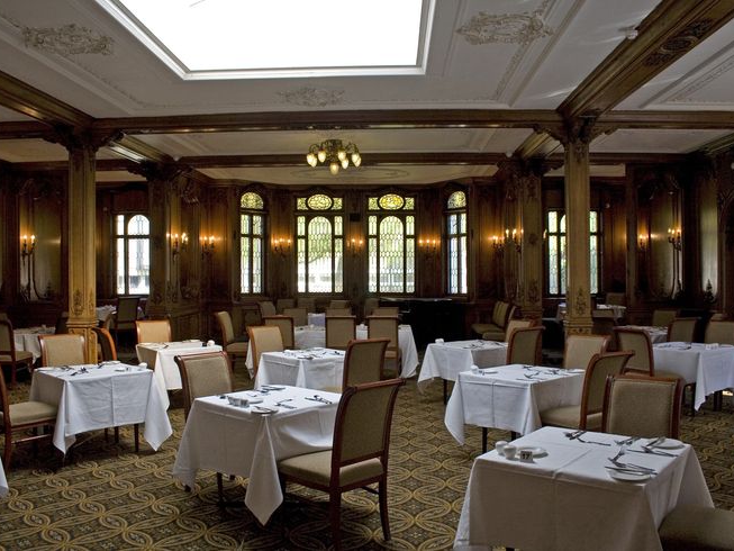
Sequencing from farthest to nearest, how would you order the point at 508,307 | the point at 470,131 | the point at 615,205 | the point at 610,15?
1. the point at 615,205
2. the point at 508,307
3. the point at 470,131
4. the point at 610,15

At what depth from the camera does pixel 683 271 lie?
11707mm

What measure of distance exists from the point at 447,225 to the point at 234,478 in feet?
36.1

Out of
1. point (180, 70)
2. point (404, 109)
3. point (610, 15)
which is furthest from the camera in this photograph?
point (404, 109)

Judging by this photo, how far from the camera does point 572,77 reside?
6921 mm

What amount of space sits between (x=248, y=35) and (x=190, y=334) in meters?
8.31

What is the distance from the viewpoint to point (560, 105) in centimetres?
810

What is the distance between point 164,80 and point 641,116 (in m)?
5.68

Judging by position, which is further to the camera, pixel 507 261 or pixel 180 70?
pixel 507 261

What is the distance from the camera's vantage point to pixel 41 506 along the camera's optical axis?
474cm

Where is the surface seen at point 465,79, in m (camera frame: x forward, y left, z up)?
(7.02, -1.04, 2.05)

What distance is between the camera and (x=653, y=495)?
112 inches

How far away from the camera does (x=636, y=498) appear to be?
108 inches

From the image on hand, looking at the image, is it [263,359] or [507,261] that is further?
[507,261]

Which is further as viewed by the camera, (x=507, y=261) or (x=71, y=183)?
(x=507, y=261)

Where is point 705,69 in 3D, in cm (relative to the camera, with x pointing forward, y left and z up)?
(669, -340, 207)

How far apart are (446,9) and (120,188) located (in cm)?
1127

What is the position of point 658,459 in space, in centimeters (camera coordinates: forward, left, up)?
(312, -136, -86)

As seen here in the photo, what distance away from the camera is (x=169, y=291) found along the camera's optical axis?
11.9 m

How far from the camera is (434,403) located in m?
8.29

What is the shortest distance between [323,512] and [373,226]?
11821mm

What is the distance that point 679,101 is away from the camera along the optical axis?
7.94 meters

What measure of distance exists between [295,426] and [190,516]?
1.01 metres
